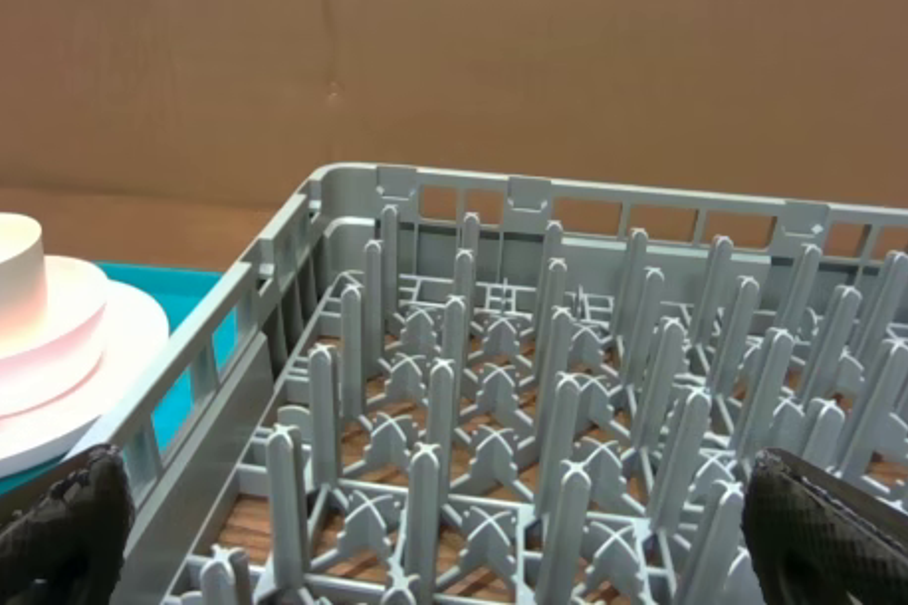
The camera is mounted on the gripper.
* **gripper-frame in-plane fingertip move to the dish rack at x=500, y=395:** right: 3.6 centimeters, down: 15.7 centimeters
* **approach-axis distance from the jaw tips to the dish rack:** 22.4 centimeters
